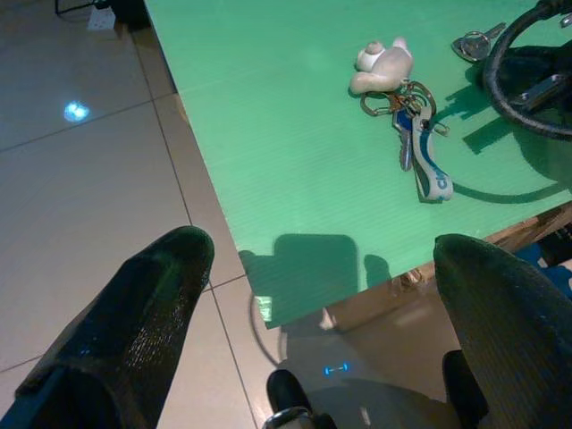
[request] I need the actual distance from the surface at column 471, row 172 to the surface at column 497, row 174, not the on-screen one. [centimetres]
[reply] 1.7
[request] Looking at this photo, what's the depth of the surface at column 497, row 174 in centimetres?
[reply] 23.8
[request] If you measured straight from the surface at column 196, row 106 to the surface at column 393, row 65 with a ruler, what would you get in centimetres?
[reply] 14.0
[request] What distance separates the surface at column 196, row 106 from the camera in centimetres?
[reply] 25.6
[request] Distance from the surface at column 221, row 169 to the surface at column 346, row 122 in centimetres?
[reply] 9.2
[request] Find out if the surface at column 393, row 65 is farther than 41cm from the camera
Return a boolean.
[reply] False
